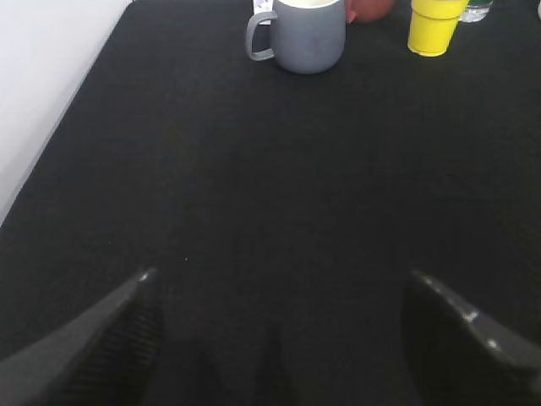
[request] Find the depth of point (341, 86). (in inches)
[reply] It's 18.7 inches away.
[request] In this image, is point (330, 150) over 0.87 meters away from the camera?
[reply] No.
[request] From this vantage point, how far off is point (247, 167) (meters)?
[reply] Close to 0.394 meters.
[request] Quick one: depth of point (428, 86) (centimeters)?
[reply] 46.8 centimeters or so.
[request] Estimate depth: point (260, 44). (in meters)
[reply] It's 0.541 meters away.
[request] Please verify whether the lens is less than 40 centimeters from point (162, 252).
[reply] Yes.
